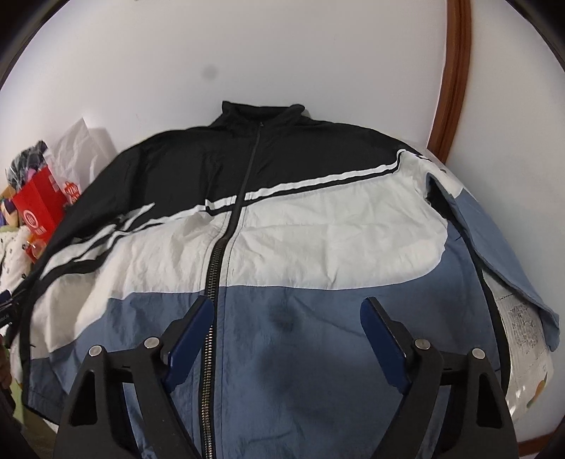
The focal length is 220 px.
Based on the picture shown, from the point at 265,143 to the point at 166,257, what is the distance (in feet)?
1.076

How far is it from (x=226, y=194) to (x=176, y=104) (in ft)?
1.329

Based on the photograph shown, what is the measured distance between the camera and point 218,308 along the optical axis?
0.562ft

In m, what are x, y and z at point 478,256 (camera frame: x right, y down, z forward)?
(0.233, 0.023, 0.197)

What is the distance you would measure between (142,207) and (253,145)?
25.2 cm

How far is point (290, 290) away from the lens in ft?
0.617

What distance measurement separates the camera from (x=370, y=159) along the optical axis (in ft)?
1.262

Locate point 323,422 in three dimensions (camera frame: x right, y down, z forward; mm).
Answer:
(23, 128, 111)

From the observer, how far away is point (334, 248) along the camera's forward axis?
0.759 feet

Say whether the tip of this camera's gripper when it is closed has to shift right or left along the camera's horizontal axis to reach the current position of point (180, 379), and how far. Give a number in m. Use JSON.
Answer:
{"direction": "left", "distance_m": 0.040}

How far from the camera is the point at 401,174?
35.5cm

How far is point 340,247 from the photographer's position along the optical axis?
23.2 centimetres

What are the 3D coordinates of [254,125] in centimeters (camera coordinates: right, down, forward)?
(-8.9, -27.8, 48.6)

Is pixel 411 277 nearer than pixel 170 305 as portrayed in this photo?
No

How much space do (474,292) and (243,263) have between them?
24.2 cm

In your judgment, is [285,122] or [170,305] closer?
[170,305]

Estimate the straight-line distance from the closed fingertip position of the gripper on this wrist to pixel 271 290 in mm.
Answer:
60

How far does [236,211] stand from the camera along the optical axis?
0.284 metres

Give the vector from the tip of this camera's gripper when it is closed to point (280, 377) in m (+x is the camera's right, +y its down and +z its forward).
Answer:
(-0.008, 0.063, 0.006)

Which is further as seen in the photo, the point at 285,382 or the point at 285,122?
the point at 285,122

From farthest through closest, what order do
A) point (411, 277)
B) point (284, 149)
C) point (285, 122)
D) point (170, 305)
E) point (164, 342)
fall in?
point (285, 122)
point (284, 149)
point (411, 277)
point (170, 305)
point (164, 342)

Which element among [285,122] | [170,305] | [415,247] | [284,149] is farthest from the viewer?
[285,122]

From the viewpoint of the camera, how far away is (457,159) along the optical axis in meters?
0.488

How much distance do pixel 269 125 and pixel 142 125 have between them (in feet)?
1.300

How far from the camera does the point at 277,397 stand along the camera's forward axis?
12.4 cm

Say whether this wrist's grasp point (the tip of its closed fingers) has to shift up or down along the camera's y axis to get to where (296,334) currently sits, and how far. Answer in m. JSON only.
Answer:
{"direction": "down", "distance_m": 0.038}

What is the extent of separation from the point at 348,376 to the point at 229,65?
2.074ft
